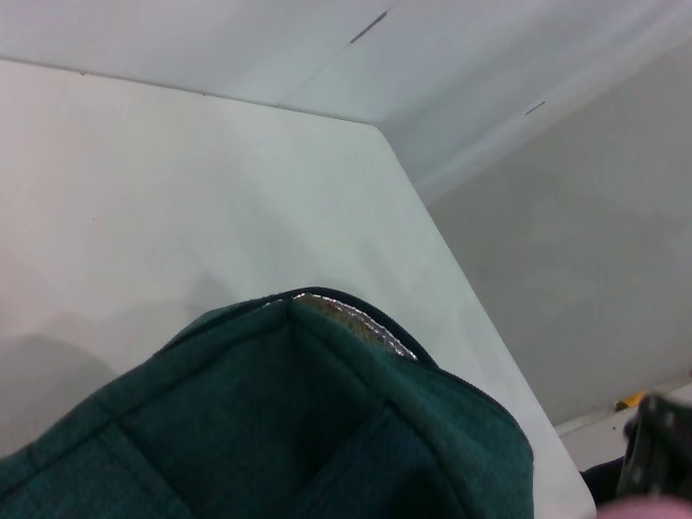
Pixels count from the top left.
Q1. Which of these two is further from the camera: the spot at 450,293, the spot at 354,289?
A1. The spot at 450,293 is further.

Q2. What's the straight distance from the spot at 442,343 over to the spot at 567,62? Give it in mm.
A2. Straight line: 550 millimeters.

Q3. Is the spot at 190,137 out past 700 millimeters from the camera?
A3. No

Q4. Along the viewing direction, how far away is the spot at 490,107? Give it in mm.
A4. I'd estimate 1041 millimeters.

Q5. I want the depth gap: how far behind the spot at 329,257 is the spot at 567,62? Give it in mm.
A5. Just about 414 millimeters.

